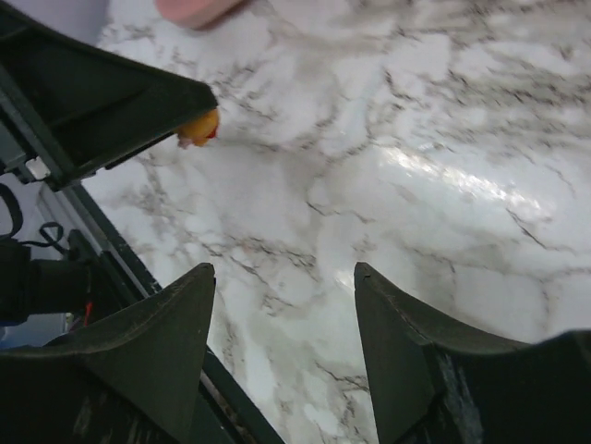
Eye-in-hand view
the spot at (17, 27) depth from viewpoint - 0.15 m
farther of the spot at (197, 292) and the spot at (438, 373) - the spot at (197, 292)
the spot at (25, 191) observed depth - 0.61 m
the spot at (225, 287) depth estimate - 0.30 m
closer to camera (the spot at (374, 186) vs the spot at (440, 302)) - the spot at (440, 302)
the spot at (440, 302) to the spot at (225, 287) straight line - 0.17 m
